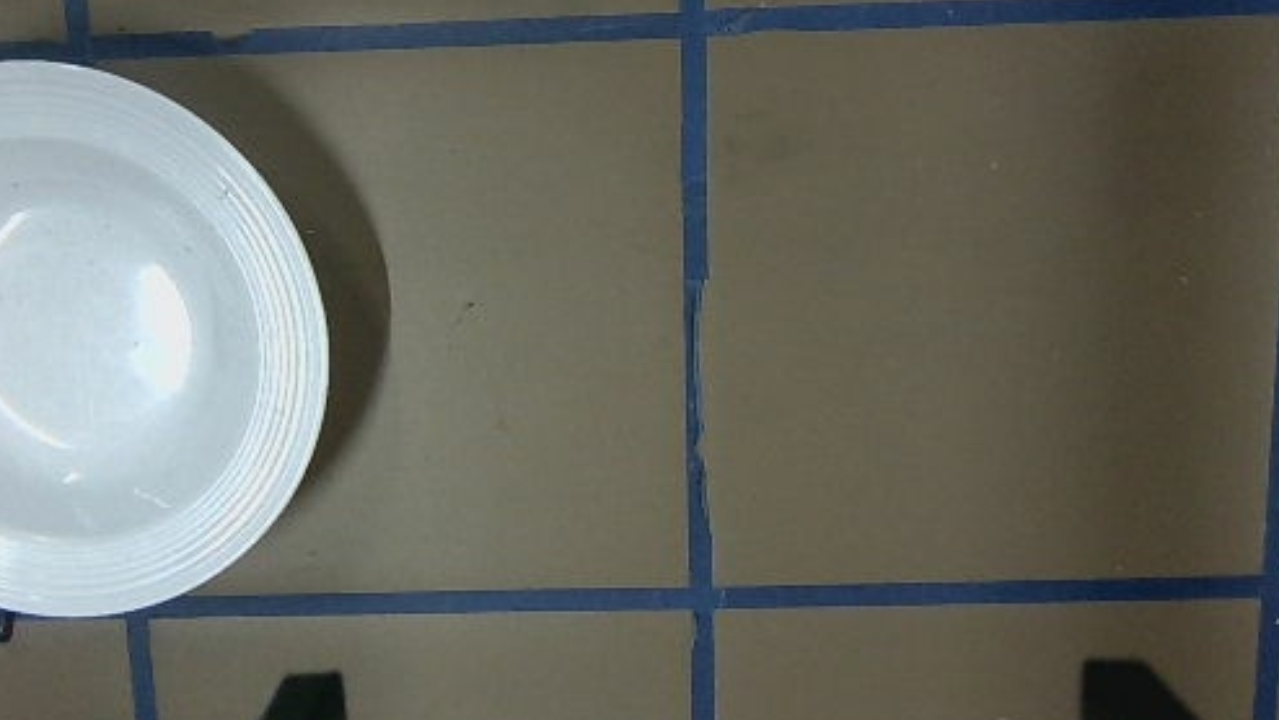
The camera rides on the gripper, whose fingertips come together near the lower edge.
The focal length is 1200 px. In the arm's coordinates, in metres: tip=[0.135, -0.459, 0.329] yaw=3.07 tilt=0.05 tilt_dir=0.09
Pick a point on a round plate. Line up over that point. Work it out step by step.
Round plate: pixel (53, 337)
Going straight down, the gripper lands at: (686, 319)
Offset right in the picture ≈ -0.260 m
Offset up in the picture ≈ -0.004 m
Picture right, in the arm's axes = (cos(yaw), sin(yaw)) = (cos(3.07), sin(3.07)) = (-0.997, 0.072)
Picture up, in the arm's axes = (-sin(yaw), cos(yaw)) = (-0.072, -0.997)
Move = offset right * picture right + offset up * picture up = -0.260 * (-0.997, 0.072) + (-0.004) * (-0.072, -0.997) = (0.260, -0.015) m
Goal = tip + move = (0.135, -0.459) + (0.260, -0.015) = (0.395, -0.474) m
Distance to move = sqrt(0.260^2 + (-0.015)^2) = 0.260 m
Lined up to begin with (within 0.02 m)? 0.260 >= 0.02, so no
